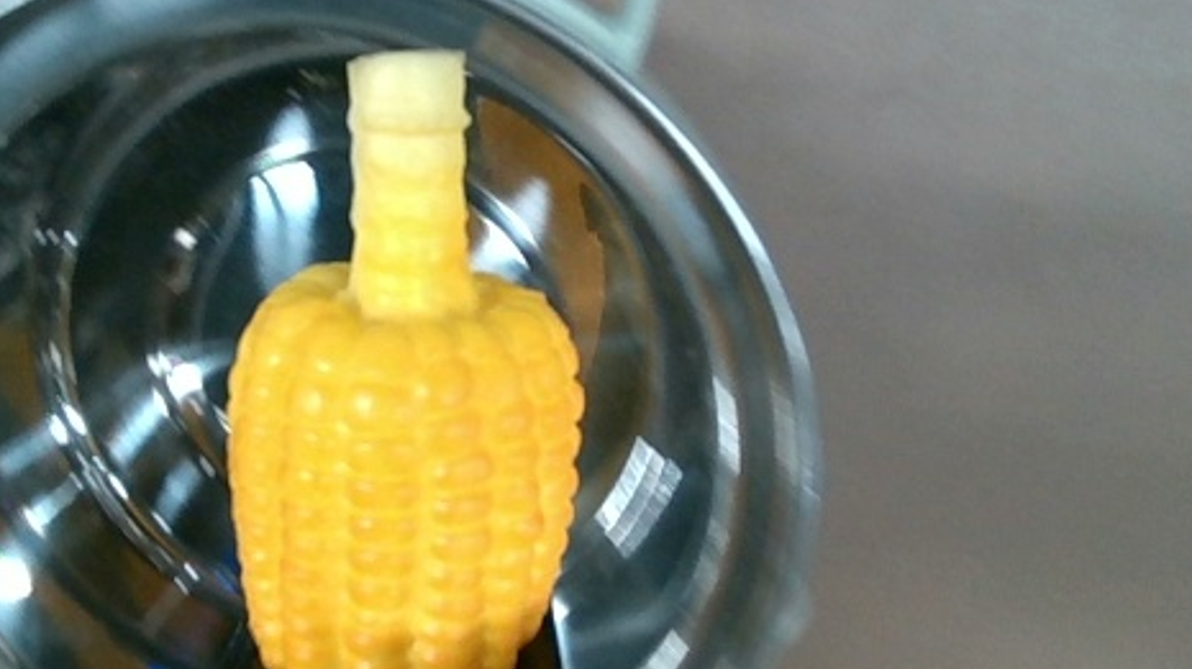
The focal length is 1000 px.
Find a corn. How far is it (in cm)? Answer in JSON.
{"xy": [406, 393], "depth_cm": 12.4}
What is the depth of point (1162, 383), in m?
0.336
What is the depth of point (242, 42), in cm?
22.6
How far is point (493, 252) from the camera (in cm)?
31.6
